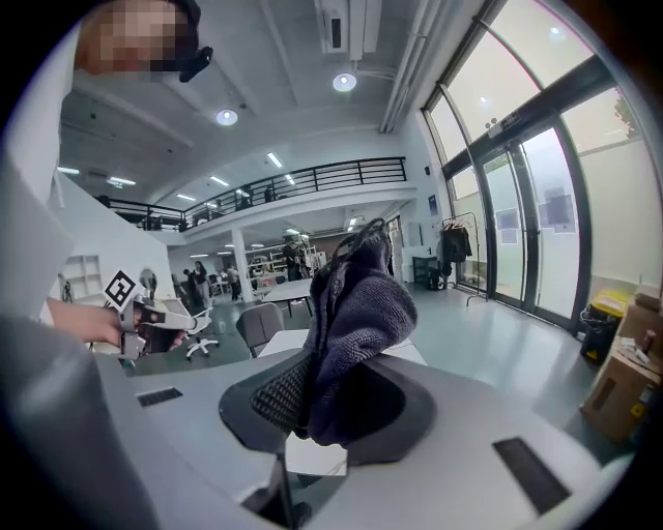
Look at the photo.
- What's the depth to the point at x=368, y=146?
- 152.3in
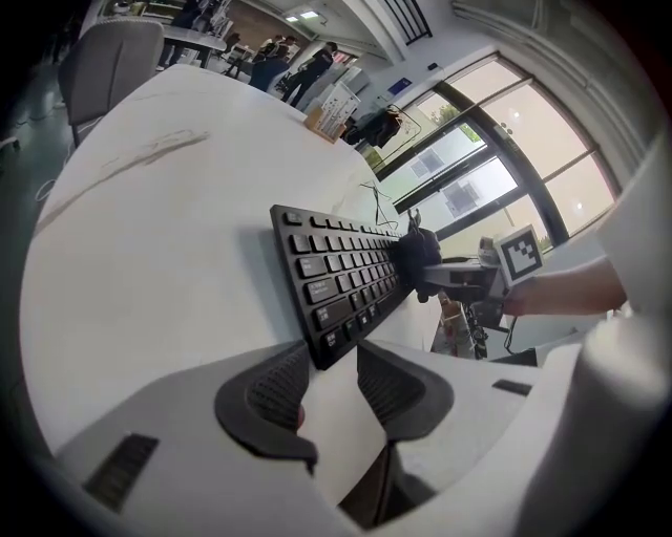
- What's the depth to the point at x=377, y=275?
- 7.3in
